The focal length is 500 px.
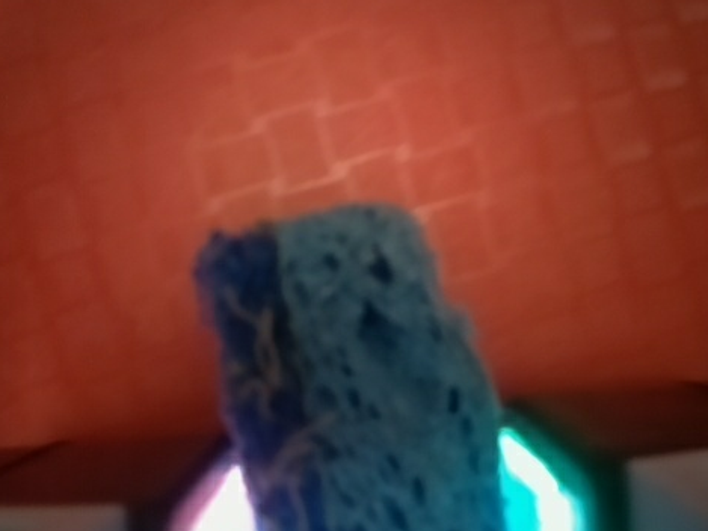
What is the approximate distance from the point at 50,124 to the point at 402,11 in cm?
5.9

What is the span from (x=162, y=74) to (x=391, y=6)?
1.50 inches

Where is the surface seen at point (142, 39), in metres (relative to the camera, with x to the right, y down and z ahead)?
(-0.034, -0.036, 0.080)

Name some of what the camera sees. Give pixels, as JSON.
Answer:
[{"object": "sponge", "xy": [360, 436]}]

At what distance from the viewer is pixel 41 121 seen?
0.262 feet

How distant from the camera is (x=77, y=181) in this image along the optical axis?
8.0 cm

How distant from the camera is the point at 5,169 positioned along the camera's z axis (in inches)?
3.13

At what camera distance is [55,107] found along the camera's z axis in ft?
0.262

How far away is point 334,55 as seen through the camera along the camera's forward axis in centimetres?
8.0

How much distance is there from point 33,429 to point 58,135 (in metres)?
0.048

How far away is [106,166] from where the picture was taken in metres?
0.080

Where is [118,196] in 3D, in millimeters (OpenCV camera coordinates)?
(-37, -11, 80)

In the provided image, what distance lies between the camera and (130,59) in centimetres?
8.0

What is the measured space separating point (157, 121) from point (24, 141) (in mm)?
22

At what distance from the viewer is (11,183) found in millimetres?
80
